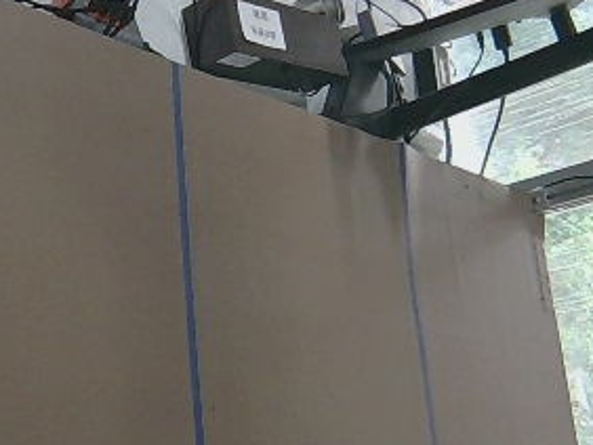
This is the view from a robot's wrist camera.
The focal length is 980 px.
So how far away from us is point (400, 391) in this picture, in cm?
Its depth is about 114.0 centimeters.
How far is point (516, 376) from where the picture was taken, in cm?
It's roughly 137.8 centimeters from the lens.
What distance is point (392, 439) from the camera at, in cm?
Approximately 110.1 centimeters.
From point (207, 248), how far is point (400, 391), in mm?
Just about 336 millimeters.
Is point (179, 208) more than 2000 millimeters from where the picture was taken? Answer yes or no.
No.
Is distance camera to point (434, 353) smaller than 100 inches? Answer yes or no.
Yes.
